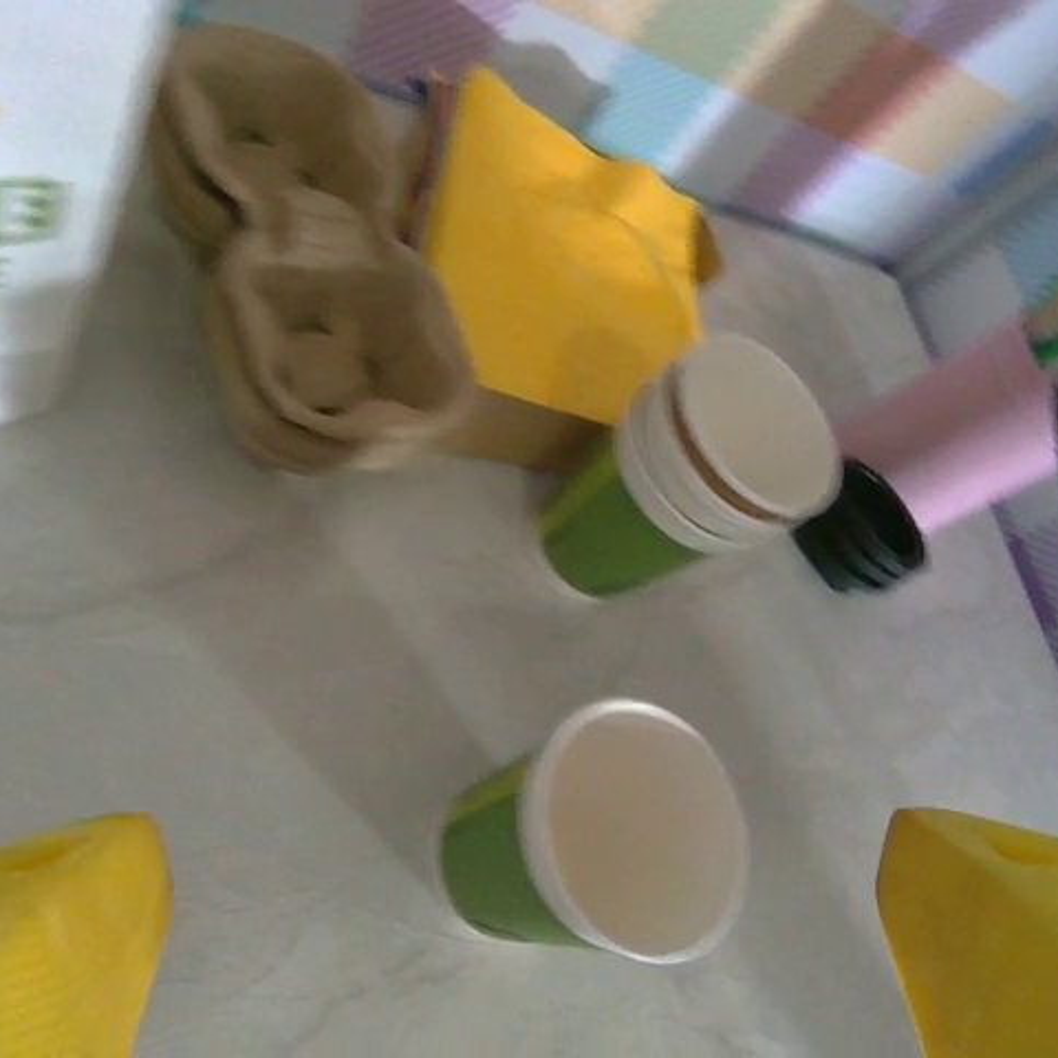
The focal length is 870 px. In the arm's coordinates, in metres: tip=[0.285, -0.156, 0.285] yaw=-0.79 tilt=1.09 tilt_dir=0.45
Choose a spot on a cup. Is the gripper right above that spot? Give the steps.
Cup: pixel (602, 843)
Where the gripper would land: (98, 990)
Gap right in the picture ≈ 0.150 m
Gap up in the picture ≈ 0.049 m
Picture right, in the arm's axes = (cos(yaw), sin(yaw)) = (cos(-0.79), sin(-0.79)) = (0.704, -0.710)
Picture up, in the arm's axes = (-sin(yaw), cos(yaw)) = (0.710, 0.704)
Move = gap right · picture right + gap up · picture up = 0.150 · (0.704, -0.710) + 0.049 · (0.710, 0.704) = (0.140, -0.072) m
Target = tip + move = (0.285, -0.156) + (0.140, -0.072) = (0.425, -0.228) m
Length of the move = √(0.140² + (-0.072)²) = 0.157 m
Lined up (within 0.02 m)? 0.157 ≥ 0.02, so no
